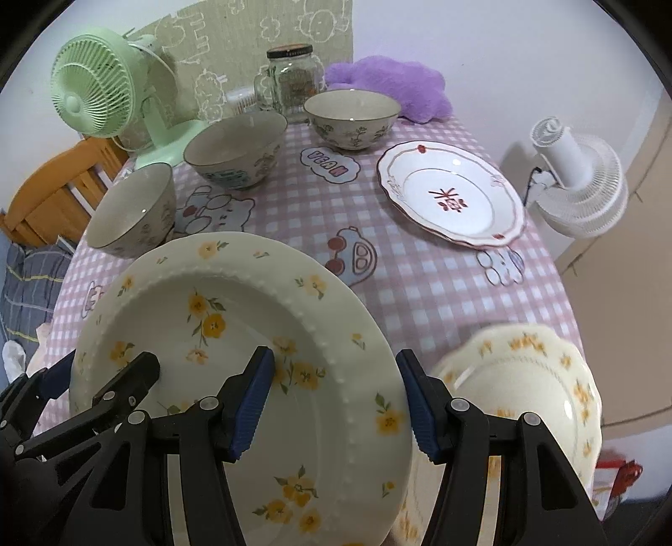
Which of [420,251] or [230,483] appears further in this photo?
[420,251]

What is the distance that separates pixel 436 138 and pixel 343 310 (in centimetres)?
38.2

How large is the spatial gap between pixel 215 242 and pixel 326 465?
0.122 metres

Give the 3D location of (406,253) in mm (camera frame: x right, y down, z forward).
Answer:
(69, -33, 239)

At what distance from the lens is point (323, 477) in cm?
8.7

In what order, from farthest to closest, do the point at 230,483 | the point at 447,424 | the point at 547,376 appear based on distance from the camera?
the point at 547,376, the point at 230,483, the point at 447,424

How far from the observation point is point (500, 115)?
41.9 centimetres

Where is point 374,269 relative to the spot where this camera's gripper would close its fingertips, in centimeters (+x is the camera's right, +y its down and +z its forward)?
(3.6, -5.4, 10.2)

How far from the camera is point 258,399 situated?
0.295ft

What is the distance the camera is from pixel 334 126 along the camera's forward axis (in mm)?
255

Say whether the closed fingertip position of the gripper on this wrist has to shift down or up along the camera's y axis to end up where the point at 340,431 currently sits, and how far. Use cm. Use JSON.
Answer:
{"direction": "down", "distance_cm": 2.0}

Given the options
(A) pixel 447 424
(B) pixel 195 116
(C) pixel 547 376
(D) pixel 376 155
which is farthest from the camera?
(B) pixel 195 116

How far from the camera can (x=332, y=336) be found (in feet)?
0.342

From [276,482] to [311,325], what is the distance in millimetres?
79

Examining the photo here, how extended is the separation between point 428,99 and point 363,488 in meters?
0.491

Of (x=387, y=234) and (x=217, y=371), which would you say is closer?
(x=217, y=371)

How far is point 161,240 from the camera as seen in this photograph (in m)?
0.232

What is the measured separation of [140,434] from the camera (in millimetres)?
53

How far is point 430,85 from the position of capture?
1.046 ft

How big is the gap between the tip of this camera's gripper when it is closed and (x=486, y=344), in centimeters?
11.4

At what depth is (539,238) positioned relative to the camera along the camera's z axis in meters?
0.247

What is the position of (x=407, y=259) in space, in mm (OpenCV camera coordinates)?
(69, -27, 235)

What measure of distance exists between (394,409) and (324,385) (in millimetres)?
30

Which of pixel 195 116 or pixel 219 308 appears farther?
pixel 195 116

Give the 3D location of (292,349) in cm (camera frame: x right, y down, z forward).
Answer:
(-1.9, 2.8, 11.6)

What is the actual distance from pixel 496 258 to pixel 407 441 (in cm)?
22.7

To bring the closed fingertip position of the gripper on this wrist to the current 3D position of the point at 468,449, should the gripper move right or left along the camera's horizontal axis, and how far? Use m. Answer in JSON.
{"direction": "right", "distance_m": 0.036}
